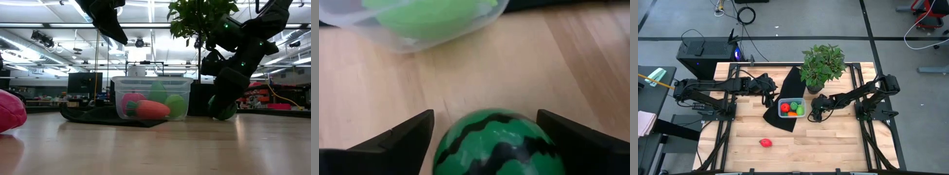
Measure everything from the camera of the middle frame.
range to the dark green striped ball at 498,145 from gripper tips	0.05 m.
